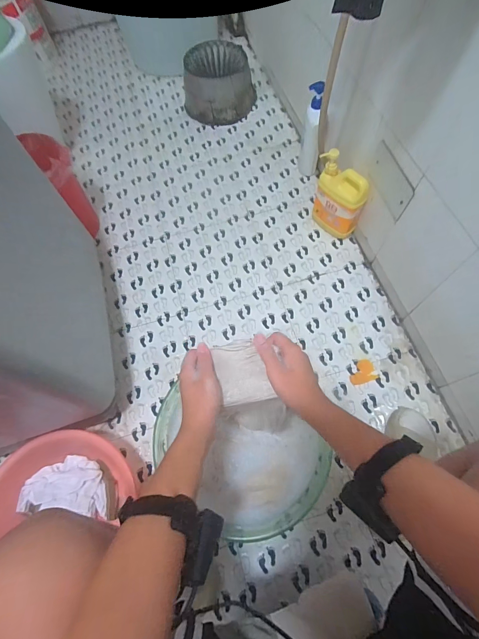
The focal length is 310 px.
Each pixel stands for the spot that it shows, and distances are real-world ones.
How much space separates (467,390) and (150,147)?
4.328ft

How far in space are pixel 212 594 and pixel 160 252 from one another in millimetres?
910

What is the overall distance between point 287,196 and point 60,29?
1493 millimetres

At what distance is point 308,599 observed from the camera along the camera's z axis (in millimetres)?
471

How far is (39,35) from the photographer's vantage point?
142.0 cm

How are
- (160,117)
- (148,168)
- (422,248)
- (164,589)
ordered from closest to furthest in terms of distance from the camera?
1. (164,589)
2. (422,248)
3. (148,168)
4. (160,117)

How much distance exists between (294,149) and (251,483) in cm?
113.1

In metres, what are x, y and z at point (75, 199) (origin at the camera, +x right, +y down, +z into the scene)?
(-0.509, -0.373, 0.981)

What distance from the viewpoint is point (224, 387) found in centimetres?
46.9

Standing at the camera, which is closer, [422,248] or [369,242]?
[422,248]

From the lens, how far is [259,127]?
124.2 cm

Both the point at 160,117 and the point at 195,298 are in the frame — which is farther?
the point at 160,117

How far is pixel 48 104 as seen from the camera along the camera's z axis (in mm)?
1056

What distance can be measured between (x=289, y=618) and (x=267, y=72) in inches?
67.81

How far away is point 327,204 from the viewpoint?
932mm

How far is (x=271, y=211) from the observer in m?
1.083

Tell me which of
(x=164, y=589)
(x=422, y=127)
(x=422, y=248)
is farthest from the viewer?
(x=422, y=248)

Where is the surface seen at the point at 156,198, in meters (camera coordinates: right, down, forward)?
(-0.297, -0.433, 1.126)

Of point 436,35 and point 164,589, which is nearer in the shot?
point 164,589

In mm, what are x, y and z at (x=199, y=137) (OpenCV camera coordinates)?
(-160, -726, 1254)

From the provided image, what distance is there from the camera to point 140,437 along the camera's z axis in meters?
0.823

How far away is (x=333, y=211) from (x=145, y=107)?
98.1 centimetres

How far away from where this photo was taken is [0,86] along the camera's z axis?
34.56 inches
